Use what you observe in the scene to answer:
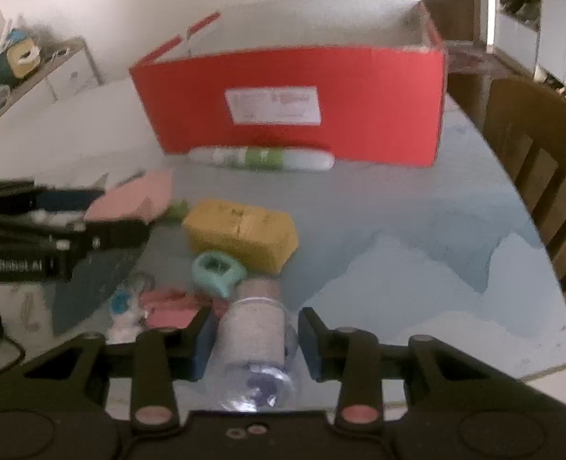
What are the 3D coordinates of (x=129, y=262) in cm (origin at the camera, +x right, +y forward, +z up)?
(-11.8, 25.0, -2.5)

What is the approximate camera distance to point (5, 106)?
69.4cm

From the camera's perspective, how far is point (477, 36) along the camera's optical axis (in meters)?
2.226

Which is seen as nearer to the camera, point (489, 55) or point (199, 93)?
point (199, 93)

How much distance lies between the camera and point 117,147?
0.388 meters

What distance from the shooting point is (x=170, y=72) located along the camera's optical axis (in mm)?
263

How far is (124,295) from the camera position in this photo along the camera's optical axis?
20.3 cm

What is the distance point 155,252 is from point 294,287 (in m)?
0.112

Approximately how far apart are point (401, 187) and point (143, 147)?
283mm

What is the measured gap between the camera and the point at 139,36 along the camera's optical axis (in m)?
1.055

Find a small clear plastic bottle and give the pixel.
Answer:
(256, 335)

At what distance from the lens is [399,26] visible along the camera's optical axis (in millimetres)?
351

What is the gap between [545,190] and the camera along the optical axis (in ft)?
1.130

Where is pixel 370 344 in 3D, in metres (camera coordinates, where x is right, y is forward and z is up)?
(0.026, 0.097, -0.033)

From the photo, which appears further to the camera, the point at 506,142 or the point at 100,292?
the point at 506,142

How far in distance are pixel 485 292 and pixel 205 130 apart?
265mm

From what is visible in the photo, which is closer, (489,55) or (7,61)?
(7,61)

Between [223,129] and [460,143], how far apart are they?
0.220 m
